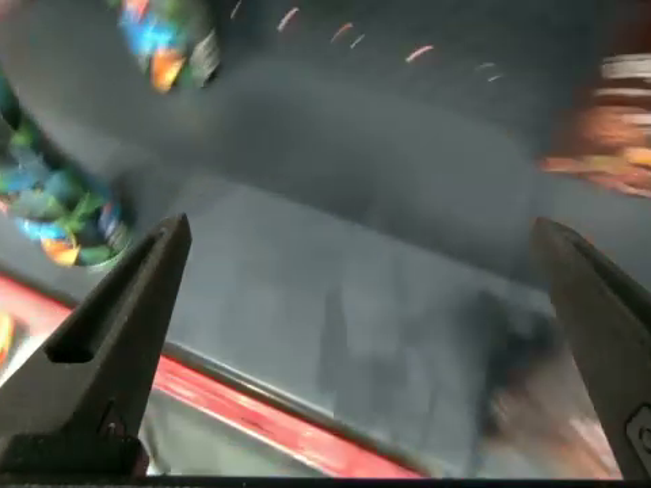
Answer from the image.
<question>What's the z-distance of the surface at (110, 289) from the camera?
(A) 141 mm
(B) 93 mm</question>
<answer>B</answer>
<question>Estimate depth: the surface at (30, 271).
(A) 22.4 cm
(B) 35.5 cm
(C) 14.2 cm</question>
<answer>B</answer>
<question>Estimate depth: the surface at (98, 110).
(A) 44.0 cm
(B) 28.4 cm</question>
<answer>A</answer>
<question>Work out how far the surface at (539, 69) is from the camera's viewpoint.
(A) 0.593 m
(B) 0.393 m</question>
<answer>B</answer>
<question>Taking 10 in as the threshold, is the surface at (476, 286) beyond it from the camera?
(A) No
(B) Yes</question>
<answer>B</answer>
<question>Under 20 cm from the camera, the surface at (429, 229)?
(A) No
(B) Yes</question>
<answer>A</answer>
